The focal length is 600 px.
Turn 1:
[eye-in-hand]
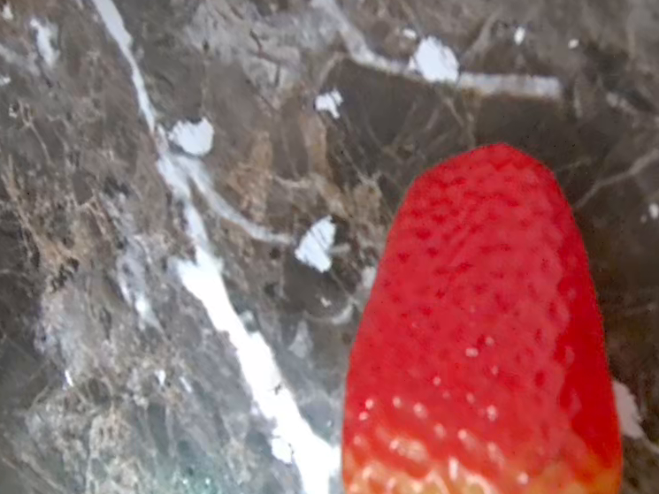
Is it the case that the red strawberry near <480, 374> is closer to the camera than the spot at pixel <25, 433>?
yes
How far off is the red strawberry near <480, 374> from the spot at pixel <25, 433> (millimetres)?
147 millimetres
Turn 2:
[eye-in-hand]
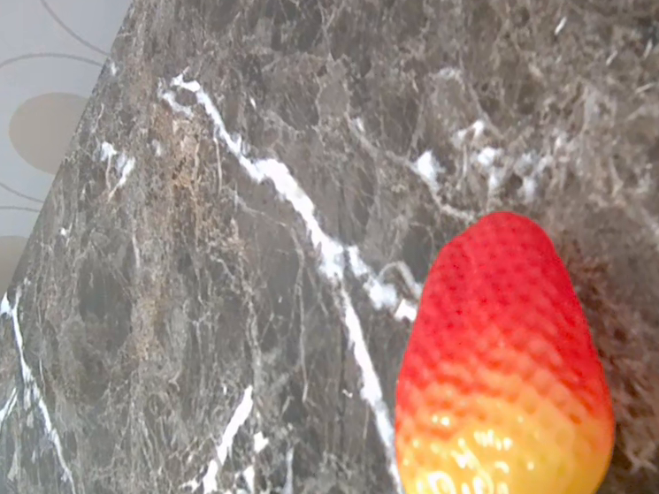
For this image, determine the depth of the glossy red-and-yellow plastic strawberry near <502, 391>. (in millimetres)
88 millimetres
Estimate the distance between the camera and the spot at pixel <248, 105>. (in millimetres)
231 millimetres
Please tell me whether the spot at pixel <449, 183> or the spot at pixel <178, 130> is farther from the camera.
the spot at pixel <178, 130>
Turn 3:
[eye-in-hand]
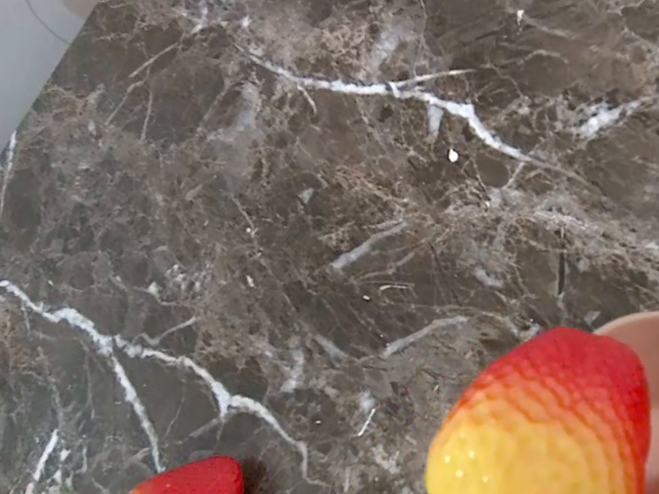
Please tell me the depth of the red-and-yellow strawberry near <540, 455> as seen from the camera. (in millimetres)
92 millimetres
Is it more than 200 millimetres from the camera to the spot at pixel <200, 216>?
yes
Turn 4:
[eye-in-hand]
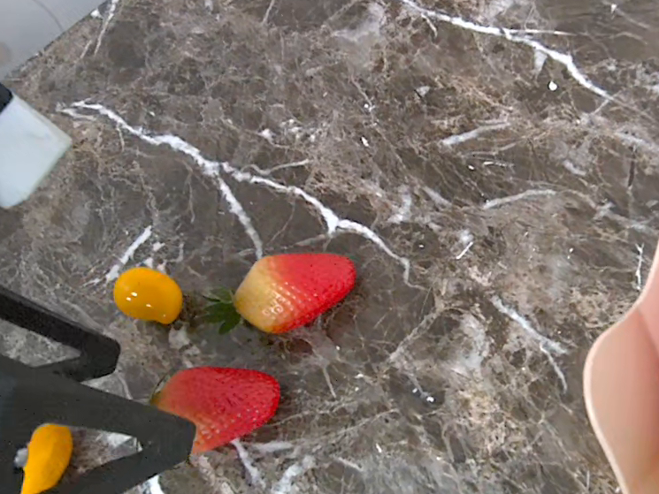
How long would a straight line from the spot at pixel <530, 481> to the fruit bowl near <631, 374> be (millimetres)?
75 millimetres
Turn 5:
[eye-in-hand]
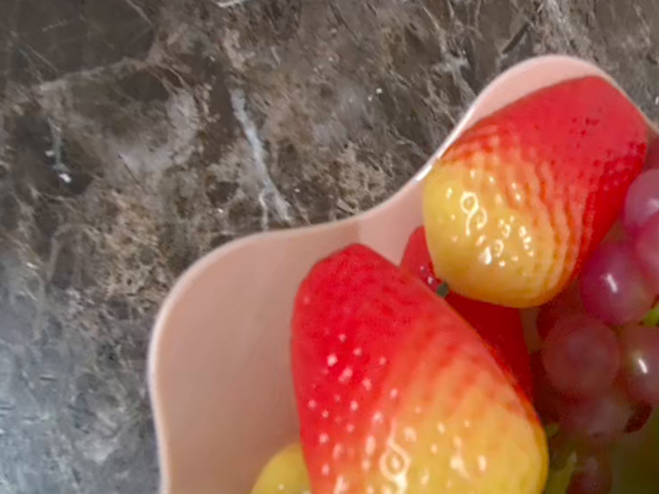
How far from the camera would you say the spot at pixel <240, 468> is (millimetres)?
147 millimetres
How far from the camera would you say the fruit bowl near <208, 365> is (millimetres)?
140 millimetres
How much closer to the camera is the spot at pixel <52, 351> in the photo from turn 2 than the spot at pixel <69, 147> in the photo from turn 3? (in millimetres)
132 millimetres
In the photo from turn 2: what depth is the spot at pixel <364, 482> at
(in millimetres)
150 millimetres
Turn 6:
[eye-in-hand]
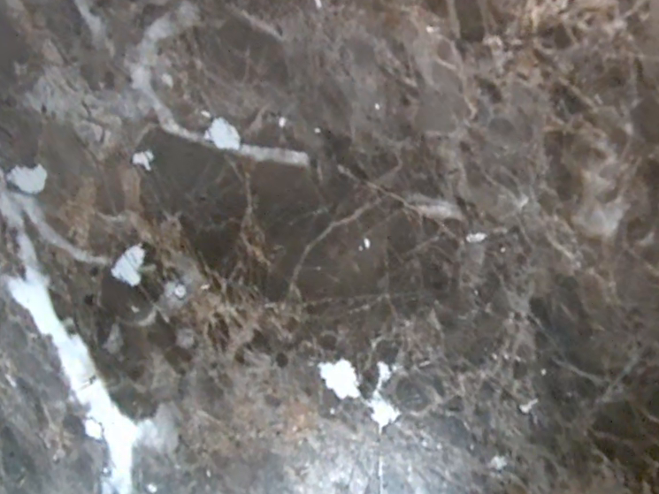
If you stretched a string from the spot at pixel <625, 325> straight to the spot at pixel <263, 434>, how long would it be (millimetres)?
88 millimetres
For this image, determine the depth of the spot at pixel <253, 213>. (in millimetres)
157 millimetres
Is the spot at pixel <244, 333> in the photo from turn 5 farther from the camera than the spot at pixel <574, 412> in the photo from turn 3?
yes
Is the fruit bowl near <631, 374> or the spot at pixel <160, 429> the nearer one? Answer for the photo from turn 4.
the fruit bowl near <631, 374>
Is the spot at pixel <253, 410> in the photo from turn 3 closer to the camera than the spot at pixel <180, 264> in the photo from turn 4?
yes
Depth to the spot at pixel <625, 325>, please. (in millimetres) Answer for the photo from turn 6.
113 millimetres
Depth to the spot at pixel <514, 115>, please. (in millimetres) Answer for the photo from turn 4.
354 millimetres
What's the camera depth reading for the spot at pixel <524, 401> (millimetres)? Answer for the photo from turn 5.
88 millimetres
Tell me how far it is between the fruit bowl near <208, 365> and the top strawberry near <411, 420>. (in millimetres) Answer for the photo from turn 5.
65 millimetres
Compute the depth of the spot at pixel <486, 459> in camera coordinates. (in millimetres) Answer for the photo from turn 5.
82 millimetres
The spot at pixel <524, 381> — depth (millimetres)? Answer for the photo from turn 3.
105 millimetres
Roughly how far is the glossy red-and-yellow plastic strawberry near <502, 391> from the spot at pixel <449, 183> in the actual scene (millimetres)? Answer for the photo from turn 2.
67 millimetres
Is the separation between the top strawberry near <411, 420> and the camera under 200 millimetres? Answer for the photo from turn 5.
yes
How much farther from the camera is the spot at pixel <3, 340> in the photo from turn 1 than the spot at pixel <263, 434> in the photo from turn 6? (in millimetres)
35 millimetres
